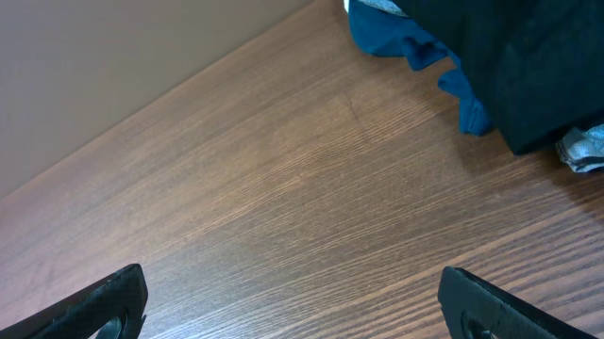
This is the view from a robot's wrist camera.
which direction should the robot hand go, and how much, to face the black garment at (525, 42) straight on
right 14.2 cm, up 6.4 cm
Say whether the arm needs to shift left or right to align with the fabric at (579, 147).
right
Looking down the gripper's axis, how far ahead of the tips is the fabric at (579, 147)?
approx. 9.8 cm
